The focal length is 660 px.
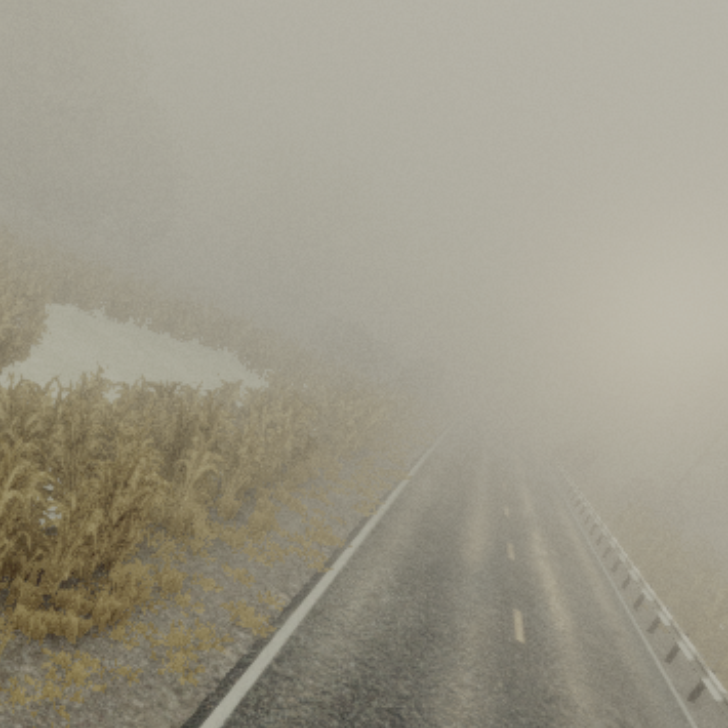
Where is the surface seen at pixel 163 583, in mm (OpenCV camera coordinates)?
(-2769, 3045, 8431)

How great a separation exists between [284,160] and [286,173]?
1216 mm

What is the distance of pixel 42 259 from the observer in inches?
1130

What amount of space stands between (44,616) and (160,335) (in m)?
26.7

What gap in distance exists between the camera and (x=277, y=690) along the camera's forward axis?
24.3 feet

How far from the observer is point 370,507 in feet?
57.2

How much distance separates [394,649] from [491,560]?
794 cm

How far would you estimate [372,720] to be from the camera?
7.66 metres

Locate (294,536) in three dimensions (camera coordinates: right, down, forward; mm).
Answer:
(-1455, 3581, 13060)

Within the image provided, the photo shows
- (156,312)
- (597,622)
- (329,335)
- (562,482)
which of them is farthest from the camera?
(329,335)

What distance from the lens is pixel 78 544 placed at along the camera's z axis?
767 centimetres

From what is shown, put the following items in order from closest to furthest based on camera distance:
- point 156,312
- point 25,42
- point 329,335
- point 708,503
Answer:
point 156,312
point 25,42
point 708,503
point 329,335

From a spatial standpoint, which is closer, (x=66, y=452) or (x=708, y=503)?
(x=66, y=452)

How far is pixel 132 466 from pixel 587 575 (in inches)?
682

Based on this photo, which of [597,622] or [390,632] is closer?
[390,632]

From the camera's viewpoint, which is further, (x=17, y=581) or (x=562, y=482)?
(x=562, y=482)

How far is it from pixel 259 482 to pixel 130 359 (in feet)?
43.4

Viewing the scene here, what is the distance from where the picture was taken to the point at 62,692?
5.85 meters

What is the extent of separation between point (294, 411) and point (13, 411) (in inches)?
345

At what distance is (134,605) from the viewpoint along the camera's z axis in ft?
25.9

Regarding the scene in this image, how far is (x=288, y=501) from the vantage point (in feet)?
48.4
